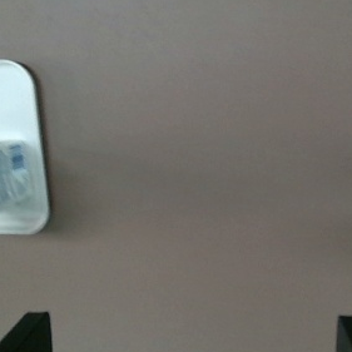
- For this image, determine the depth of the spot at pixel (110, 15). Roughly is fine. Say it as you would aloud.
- Five hundred sixty-three millimetres.
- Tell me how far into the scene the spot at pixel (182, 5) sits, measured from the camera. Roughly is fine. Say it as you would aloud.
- Five hundred thirty-nine millimetres.
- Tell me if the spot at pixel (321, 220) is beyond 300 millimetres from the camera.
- Yep.
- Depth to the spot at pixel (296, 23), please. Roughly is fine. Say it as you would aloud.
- Five hundred twelve millimetres.
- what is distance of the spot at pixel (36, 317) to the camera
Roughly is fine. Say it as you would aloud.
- One hundred fifty-one millimetres.
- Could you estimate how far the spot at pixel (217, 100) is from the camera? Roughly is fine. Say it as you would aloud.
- Five hundred fifty-six millimetres.
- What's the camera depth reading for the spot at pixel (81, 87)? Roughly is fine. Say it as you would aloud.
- Five hundred ninety-four millimetres.
